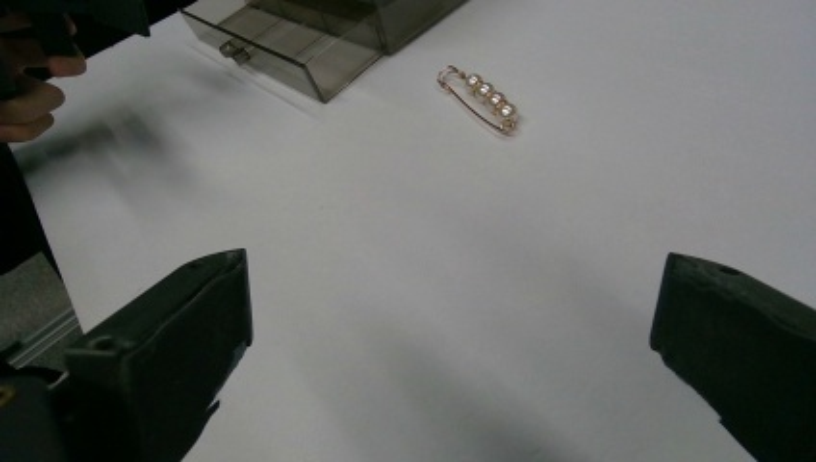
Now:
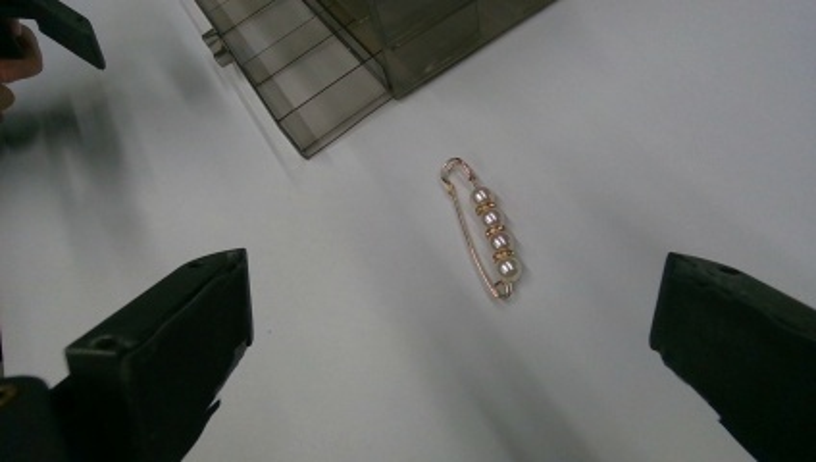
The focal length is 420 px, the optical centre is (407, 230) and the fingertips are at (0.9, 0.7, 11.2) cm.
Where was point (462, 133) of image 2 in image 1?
[448, 59]
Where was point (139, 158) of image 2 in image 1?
[177, 138]
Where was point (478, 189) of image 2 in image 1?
[470, 77]
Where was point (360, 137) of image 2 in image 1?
[366, 82]
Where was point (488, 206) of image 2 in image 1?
[481, 82]
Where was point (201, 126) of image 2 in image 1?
[228, 106]
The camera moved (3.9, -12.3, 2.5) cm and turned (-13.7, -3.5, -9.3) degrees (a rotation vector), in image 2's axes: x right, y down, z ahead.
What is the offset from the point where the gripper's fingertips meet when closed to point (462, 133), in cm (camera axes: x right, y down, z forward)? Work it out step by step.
Same point in image 1: (448, 59)
Lens distortion: small
With the camera's turn undone = (448, 59) rotated by (13.7, 3.5, 9.3) degrees = (522, -63)
Disparity in y = -63 - 133 = -196 px
Pixels from centre = -63 - 230 = -293 px
Depth = (focal length * move down - pixels from centre * move ahead) / disparity = (420 * (-12.3) - (-293) * 2.5) / (-196) = (-5166 - (-732.5)) / (-196) = -4433.5 / (-196) = 22.6 cm
Right of the camera = (x - centre x) * depth / focal length = (462 - 407) * 22.6 / 420 = 3.0 cm
Down from the camera = (y - centre y) * depth / focal length = (133 - 230) * 22.6 / 420 = -5.2 cm
From the fingertips = (right, down, depth) - fingertips = (3.0, -5.2, 22.6) - (0.9, 0.7, 11.2) = (2.1, -5.9, 11.4) cm
Would the fingertips close on that exact spot? no
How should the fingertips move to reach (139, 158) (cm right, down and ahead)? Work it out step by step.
Same point in image 1: (177, 138)
Lens distortion: small
With the camera's turn undone = (177, 138) rotated by (13.7, 3.5, 9.3) degrees = (216, -8)
Disparity in y = -8 - 158 = -166 px
Pixels from centre = -8 - 230 = -238 px
Depth = (focal length * move down - pixels from centre * move ahead) / disparity = (420 * (-12.3) - (-238) * 2.5) / (-166) = (-5166 - (-595)) / (-166) = -4571 / (-166) = 27.5 cm
Right of the camera: about -17.7 cm
Down from the camera: about -4.8 cm
From the fingertips = (right, down, depth) - fingertips = (-17.7, -4.8, 27.5) - (0.9, 0.7, 11.2) = (-18.6, -5.5, 16.3) cm
Would the fingertips close on that exact spot? no
